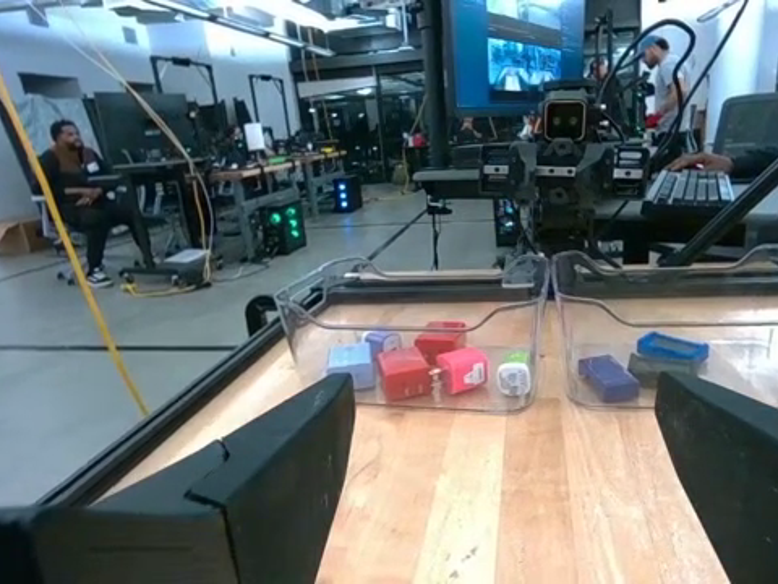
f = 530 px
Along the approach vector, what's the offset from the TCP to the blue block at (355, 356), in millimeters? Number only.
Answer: 338
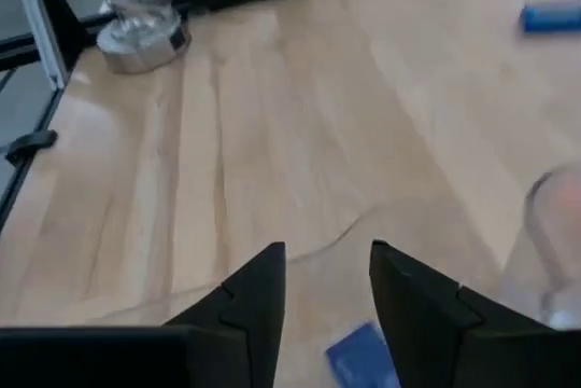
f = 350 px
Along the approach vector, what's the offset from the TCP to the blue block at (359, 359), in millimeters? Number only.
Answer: 60
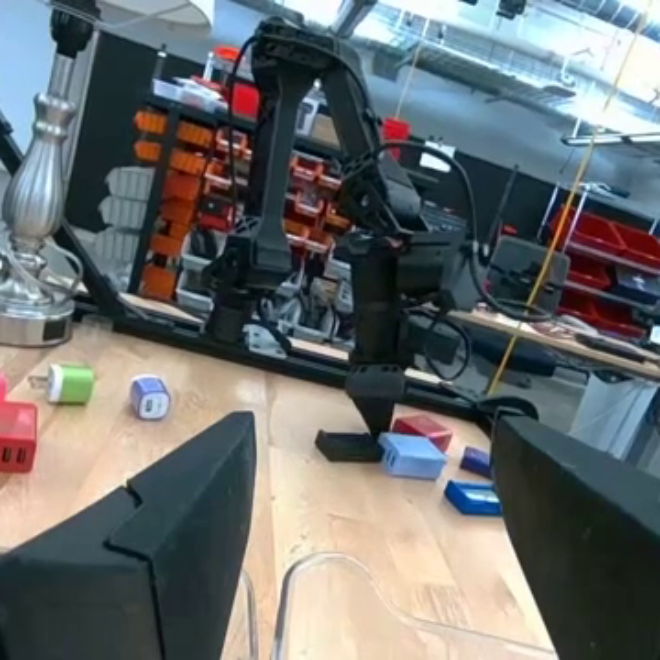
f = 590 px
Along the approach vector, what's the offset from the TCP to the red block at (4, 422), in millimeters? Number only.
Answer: 254
